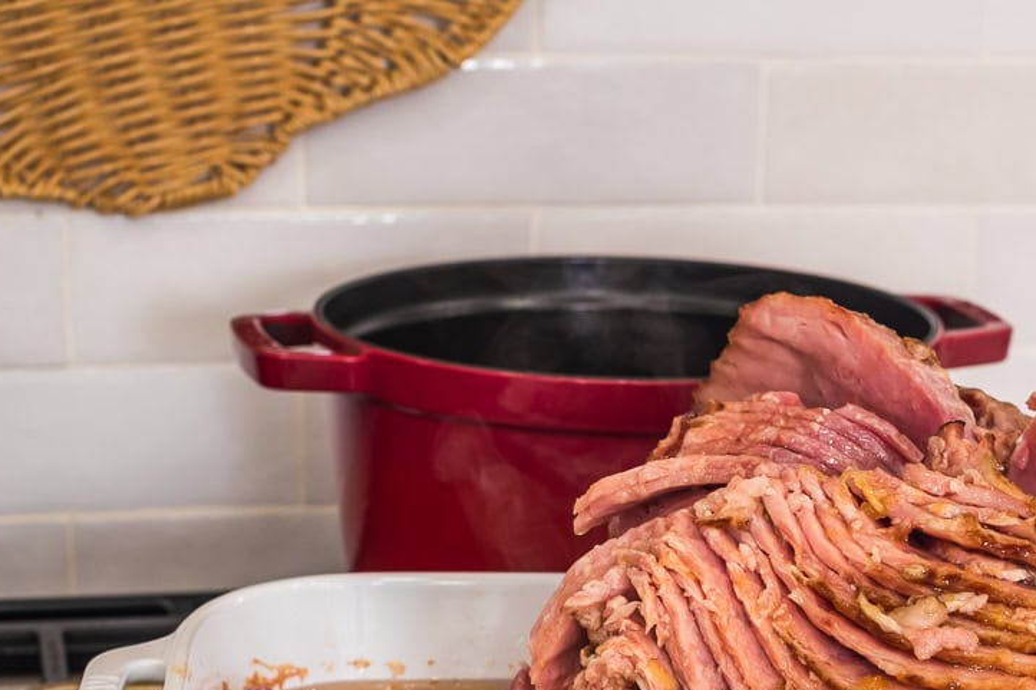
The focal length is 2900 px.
foreground pick, the spiral sliced ham vs pixel [2, 466]: The spiral sliced ham
the red dutch oven distance from viewpoint: 99.7 cm
pixel [937, 207] depth: 127.5 cm
the spiral sliced ham at [884, 604] ↔ the red dutch oven at [527, 388] distance: 20.7 cm
